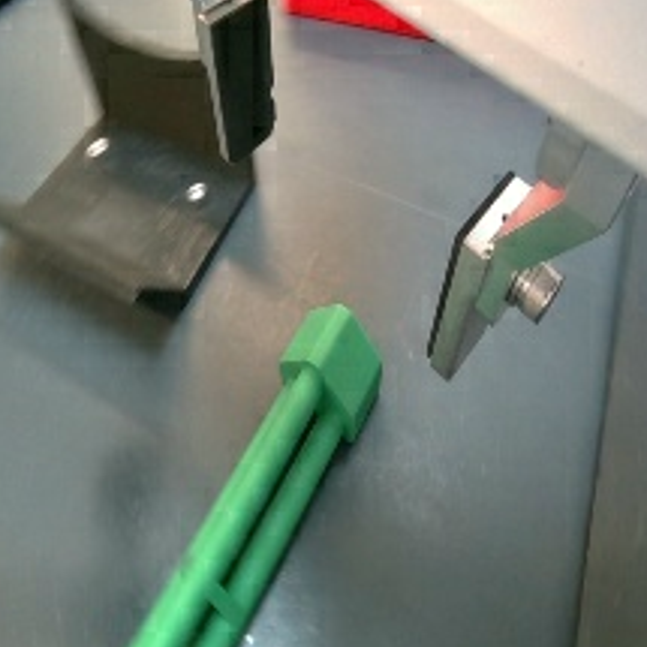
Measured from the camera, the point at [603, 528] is 0.186 m away.
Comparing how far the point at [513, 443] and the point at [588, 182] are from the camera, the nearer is the point at [588, 182].
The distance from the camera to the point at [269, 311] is 0.249 m.
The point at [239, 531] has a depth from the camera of 0.172 m.
